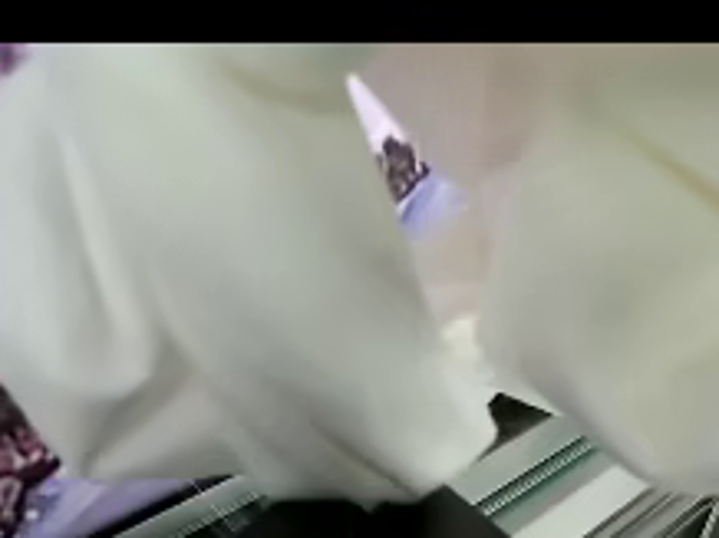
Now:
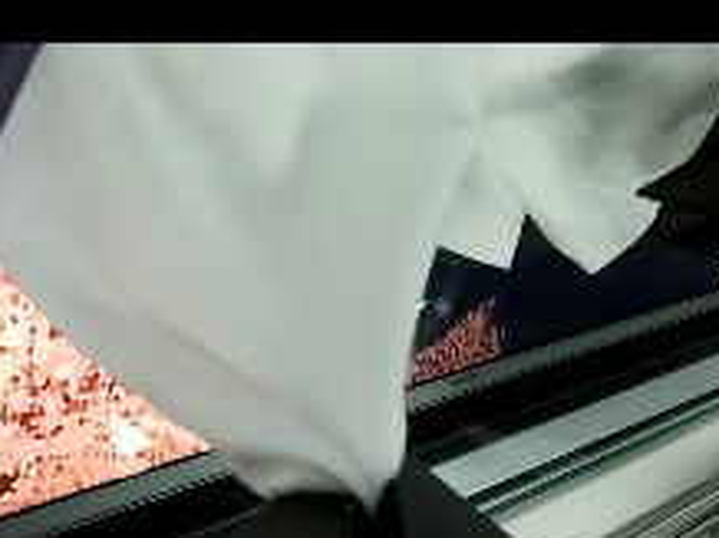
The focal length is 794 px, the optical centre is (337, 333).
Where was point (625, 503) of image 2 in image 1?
[576, 509]
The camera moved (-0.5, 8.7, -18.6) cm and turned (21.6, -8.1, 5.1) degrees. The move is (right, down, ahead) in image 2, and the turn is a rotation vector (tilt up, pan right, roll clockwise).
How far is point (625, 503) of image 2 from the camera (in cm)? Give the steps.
Same point in image 1: (576, 509)
Lens distortion: small
Corrected for the turn = (576, 509) rotated by (-21.6, 8.1, -5.1) degrees = (797, 860)
Shift in y = 860 - 503 = 357 px
Pixels from centre = 860 - 333 = 527 px
Depth = (focal length × move down - pixels from centre × move ahead) / shift = (794 × 8.7 - 527 × (-18.6)) / 357 = (6907.8 - (-9802.2)) / 357 = 16710 / 357 = 46.8 cm
